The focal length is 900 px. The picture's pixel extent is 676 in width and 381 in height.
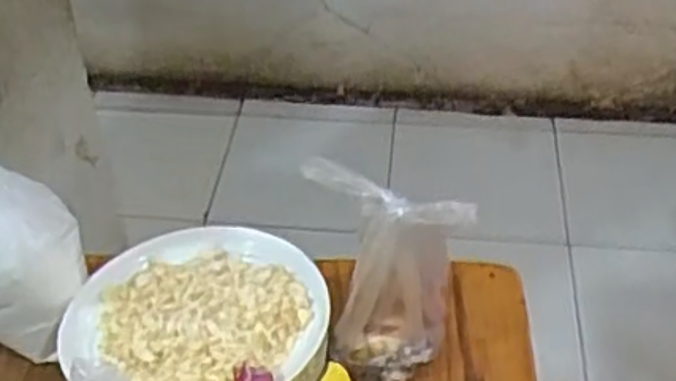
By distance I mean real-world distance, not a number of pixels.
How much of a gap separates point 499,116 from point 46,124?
4.072ft

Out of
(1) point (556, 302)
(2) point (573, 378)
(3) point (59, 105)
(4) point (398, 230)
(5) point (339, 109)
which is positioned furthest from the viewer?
(5) point (339, 109)

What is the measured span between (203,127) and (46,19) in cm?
105.1

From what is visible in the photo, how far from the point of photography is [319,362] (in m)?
0.71

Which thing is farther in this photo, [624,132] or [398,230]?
[624,132]

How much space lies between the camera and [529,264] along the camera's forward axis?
1843mm

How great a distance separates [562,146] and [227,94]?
830 millimetres

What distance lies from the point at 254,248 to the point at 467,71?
152.4 cm

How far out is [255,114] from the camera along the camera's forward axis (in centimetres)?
221.6

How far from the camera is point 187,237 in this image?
0.81 metres

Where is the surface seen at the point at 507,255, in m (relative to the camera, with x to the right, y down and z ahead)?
(0.349, 0.134, 1.855)

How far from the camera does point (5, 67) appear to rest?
109.5cm

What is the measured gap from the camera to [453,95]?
2.22m

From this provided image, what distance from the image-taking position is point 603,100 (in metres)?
2.23

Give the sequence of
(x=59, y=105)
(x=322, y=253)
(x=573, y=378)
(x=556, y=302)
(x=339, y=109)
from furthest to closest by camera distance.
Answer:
1. (x=339, y=109)
2. (x=322, y=253)
3. (x=556, y=302)
4. (x=573, y=378)
5. (x=59, y=105)

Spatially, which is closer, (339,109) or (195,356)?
(195,356)

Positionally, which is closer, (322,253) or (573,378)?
(573,378)

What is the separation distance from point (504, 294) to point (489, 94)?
1.44m

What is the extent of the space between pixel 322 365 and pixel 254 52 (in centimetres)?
162.8

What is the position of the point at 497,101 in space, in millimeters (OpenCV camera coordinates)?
(393, -218, 2214)

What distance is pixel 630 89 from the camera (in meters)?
2.21

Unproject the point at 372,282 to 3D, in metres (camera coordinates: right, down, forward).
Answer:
(0.027, 0.070, 0.687)

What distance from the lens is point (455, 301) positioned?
792 mm
